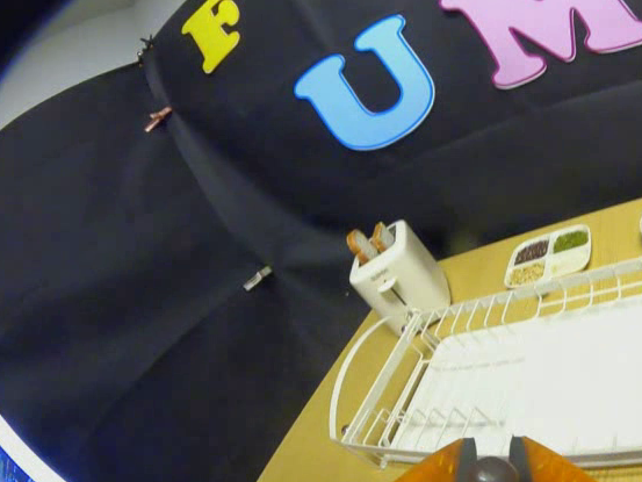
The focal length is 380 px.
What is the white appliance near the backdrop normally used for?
Toasting bread.

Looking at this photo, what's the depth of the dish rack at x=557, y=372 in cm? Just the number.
32.1

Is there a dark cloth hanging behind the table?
Yes, a dark cloth hangs behind the table.

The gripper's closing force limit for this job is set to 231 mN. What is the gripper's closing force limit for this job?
The closing force limit is 231 mN.

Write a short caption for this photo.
A tilted view of a tabletop with kitchen items in front of a black backdrop with colorful letters.

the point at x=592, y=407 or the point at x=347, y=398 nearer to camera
point at x=592, y=407

